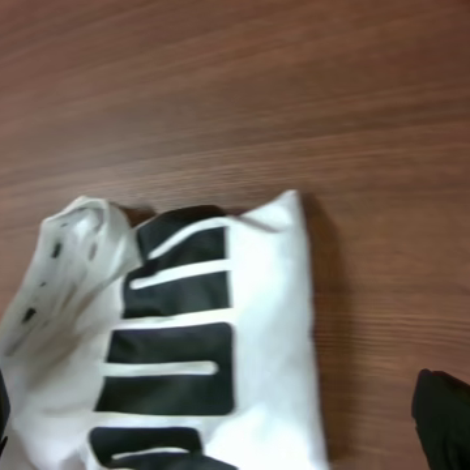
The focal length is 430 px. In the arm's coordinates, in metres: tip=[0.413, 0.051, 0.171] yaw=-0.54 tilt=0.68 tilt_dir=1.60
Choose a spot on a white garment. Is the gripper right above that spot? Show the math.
White garment: at (88, 324)
Spot straight below the gripper: (338, 326)
Offset right in the image ≈ -0.160 m
Offset up in the image ≈ -0.001 m
Image right, in the arm's axes = (cos(yaw), sin(yaw)) = (cos(-0.54), sin(-0.54)) = (0.858, -0.514)
Image up, in the arm's axes = (-sin(yaw), cos(yaw)) = (0.514, 0.858)
Move = offset right × image right + offset up × image up = -0.160 × (0.858, -0.514) + (-0.001) × (0.514, 0.858) = (-0.138, 0.081) m
New position = tip + move = (0.413, 0.051) + (-0.138, 0.081) = (0.275, 0.132) m
Distance to move = √((-0.138)² + 0.081²) = 0.160 m
Lined up (within 0.02 m)? 0.160 ≥ 0.02, so no
